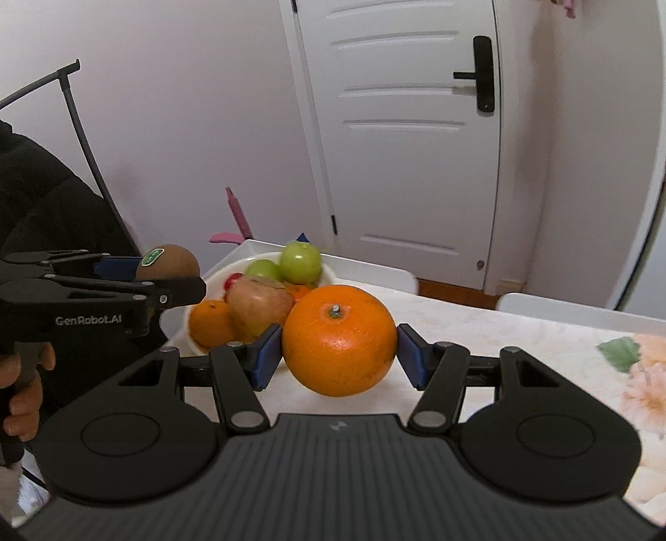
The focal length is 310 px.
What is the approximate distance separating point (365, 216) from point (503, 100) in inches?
32.19

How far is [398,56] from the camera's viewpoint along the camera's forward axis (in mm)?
945

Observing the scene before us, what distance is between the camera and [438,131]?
1.052m

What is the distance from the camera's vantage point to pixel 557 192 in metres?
0.761

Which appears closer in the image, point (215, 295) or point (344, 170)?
point (215, 295)

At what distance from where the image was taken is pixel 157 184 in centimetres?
76.4

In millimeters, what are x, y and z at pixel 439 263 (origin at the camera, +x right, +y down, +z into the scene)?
(485, 26, 1404)

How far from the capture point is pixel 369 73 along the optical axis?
1.036 meters

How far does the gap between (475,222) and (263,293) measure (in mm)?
1108

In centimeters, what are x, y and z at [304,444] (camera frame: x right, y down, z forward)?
(-0.6, 3.5, 5.0)

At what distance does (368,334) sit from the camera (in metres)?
0.117

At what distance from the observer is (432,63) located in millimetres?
906

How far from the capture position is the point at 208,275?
0.424 meters

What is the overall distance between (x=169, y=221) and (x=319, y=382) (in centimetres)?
87.4

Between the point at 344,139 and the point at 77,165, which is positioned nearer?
the point at 77,165

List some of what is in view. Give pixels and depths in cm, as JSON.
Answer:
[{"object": "table", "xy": [478, 328], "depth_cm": 32.4}, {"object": "kiwi", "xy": [168, 261], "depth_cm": 18.3}, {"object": "bowl", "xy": [329, 270], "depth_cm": 40.0}]

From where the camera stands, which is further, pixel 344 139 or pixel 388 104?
pixel 344 139

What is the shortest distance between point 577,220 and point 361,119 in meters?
0.907
